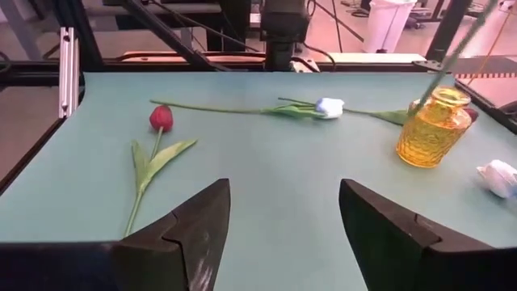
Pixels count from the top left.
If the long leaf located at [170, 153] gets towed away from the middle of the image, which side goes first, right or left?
Left.
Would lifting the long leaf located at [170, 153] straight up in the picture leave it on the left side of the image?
Yes.
